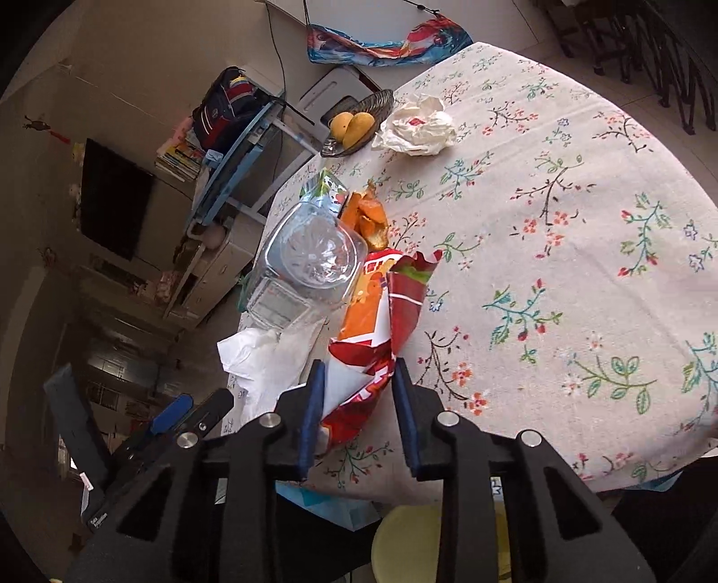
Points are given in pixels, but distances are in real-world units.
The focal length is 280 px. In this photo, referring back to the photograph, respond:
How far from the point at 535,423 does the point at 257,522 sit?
0.358ft

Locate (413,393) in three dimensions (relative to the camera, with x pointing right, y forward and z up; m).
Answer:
(0.019, 0.091, -0.032)

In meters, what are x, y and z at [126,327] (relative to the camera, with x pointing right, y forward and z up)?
(-3.719, 3.230, -0.423)

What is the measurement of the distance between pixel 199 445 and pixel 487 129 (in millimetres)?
272

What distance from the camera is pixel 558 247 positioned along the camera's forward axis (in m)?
0.113

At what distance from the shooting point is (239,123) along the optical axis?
0.839 m

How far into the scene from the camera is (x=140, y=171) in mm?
1284

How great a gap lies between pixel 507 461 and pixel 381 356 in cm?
6.8

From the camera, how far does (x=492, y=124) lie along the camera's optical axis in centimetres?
18.0

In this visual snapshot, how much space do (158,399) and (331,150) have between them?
482.1 centimetres

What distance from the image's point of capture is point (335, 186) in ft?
0.913

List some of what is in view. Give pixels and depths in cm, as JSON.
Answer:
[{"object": "crumpled white wrapper", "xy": [420, 128], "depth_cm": 20.2}, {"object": "floral cloth", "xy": [584, 251], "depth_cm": 10.1}]

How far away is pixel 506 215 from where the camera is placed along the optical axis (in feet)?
0.476

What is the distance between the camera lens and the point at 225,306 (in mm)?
2021

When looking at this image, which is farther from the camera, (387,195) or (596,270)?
(387,195)

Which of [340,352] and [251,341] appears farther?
[251,341]

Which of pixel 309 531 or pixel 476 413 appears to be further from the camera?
pixel 309 531

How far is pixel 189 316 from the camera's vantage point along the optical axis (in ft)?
7.490
